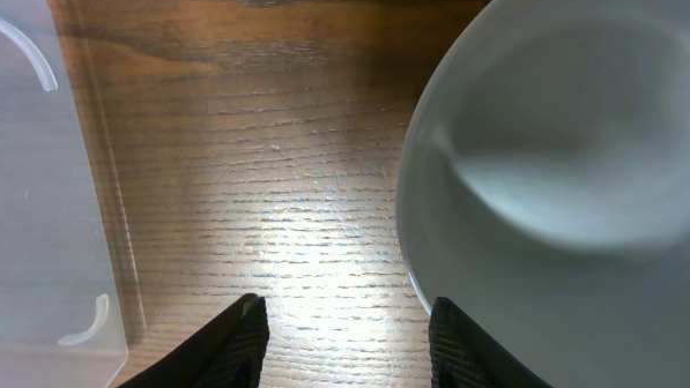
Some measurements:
Measured from the camera, the spot at pixel [595, 312] is 5 inches away.
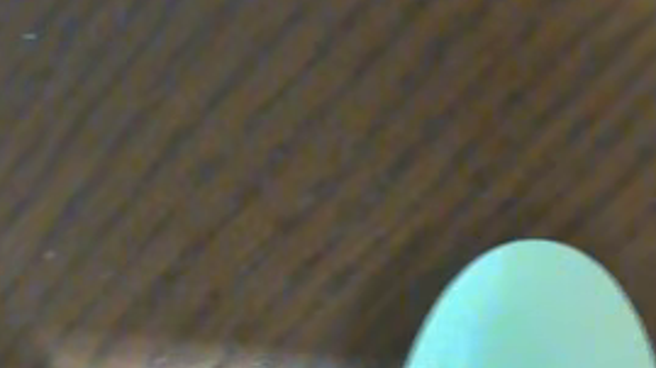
Measured from the camera, the spot at pixel [342, 118] is 4 inches away.
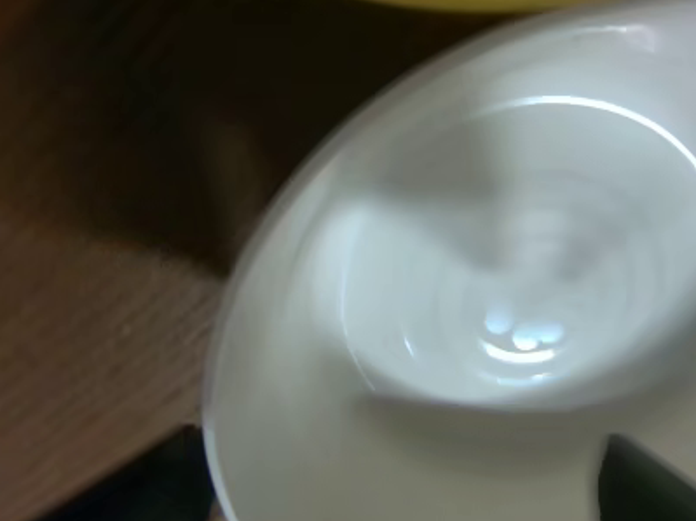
Measured from the camera, the spot at pixel [286, 457] is 4 inches away.
